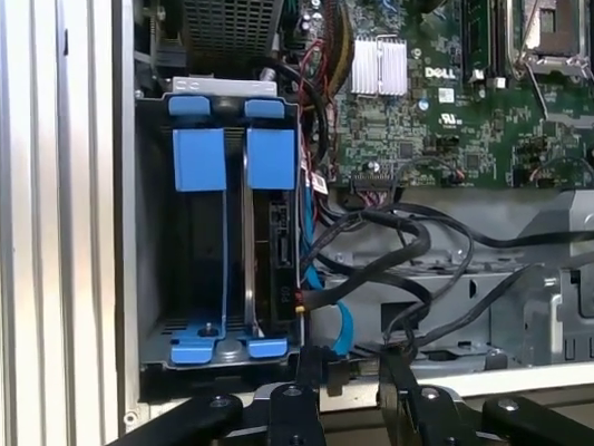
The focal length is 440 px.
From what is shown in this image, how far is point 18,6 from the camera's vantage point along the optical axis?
0.318 metres

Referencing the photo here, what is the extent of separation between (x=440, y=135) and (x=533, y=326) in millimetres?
177

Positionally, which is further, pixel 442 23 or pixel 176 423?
pixel 442 23

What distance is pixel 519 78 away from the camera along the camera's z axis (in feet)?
1.197

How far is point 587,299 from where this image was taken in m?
0.282

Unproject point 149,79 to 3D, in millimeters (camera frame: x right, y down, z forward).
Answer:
(-65, -64, 199)

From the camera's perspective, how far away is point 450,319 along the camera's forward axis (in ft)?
0.871

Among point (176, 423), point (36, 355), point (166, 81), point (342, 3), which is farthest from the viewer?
point (36, 355)

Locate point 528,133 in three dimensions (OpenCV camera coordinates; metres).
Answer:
(0.198, -0.076, 0.367)

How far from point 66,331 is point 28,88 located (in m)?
0.174

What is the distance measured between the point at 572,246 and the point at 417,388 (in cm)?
22.9

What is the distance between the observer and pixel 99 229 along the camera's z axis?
1.064 ft

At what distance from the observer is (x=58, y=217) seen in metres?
0.320

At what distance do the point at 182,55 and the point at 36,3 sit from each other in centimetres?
19.3

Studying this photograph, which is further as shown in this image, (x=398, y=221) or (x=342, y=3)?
(x=398, y=221)

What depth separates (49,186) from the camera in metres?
0.320

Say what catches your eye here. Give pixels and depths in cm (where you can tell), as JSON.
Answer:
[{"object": "grey cage", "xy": [539, 278], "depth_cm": 22.0}, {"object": "board", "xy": [459, 99], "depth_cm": 35.5}, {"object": "blue wire", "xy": [346, 330]}, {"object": "CPU socket", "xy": [548, 10], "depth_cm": 36.8}]

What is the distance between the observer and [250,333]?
198 millimetres
